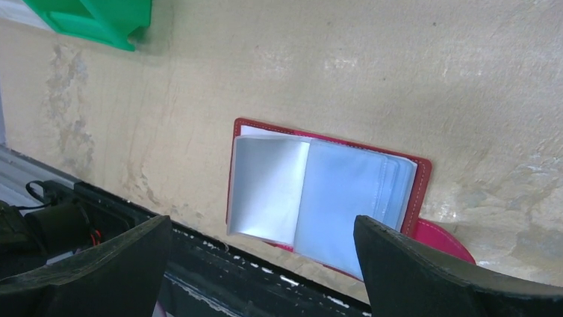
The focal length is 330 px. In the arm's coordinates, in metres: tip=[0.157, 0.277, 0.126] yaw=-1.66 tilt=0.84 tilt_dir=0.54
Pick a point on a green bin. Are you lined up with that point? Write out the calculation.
Green bin: pixel (97, 13)
Spot straight below the gripper: (343, 185)
Offset right in the picture: about -0.191 m
Offset up in the picture: about 0.134 m
Picture right, in the arm's axes = (cos(yaw), sin(yaw)) = (cos(-1.66), sin(-1.66)) = (-0.089, -0.996)
Picture up, in the arm's axes = (-sin(yaw), cos(yaw)) = (0.996, -0.089)
Move = offset right * picture right + offset up * picture up = -0.191 * (-0.089, -0.996) + 0.134 * (0.996, -0.089) = (0.150, 0.178) m
Target = tip + move = (0.157, 0.277) + (0.150, 0.178) = (0.307, 0.455) m
Distance to move = sqrt(0.150^2 + 0.178^2) = 0.233 m
Lined up (within 0.02 m)? 0.233 >= 0.02, so no
